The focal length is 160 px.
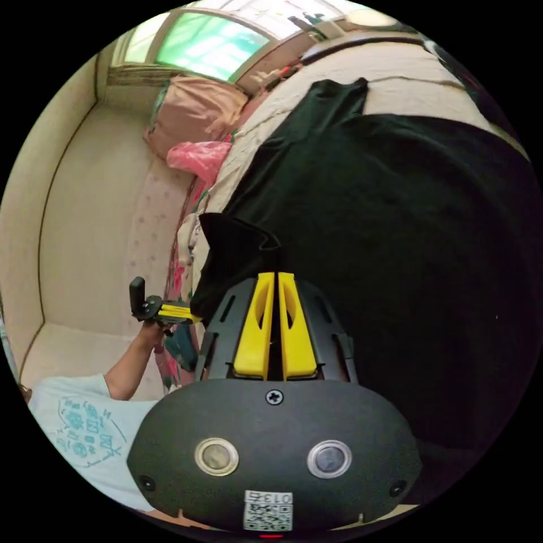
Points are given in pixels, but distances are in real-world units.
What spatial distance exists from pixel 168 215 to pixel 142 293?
75.05 inches

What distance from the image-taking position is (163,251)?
177.0 cm

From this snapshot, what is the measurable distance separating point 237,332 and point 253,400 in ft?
0.12

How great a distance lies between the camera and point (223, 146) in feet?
2.13

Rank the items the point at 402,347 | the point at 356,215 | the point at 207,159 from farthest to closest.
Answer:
the point at 207,159
the point at 356,215
the point at 402,347

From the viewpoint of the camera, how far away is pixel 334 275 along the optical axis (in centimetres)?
14.9

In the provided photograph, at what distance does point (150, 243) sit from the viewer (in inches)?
64.37

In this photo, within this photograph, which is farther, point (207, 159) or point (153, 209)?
point (153, 209)

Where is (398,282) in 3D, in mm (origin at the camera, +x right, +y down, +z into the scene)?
(101, 4, 103)

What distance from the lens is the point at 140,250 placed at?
1572 millimetres

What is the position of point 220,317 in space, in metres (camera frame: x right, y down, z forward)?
(-0.028, 0.022, 0.082)

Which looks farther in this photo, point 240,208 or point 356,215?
point 240,208

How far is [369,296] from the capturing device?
0.12 meters

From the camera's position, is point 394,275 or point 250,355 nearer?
point 250,355

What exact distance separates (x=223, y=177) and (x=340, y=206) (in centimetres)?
43.6

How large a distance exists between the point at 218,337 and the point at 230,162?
0.56 m

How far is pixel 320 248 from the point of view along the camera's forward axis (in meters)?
0.16

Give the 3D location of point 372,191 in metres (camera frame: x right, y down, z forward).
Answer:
(0.099, -0.085, 0.125)

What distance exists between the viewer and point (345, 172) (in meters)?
0.15

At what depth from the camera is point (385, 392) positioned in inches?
3.58

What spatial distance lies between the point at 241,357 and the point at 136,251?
7.471 ft

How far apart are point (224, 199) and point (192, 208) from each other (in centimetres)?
107.9

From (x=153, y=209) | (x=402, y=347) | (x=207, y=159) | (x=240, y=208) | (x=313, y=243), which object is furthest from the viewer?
(x=153, y=209)
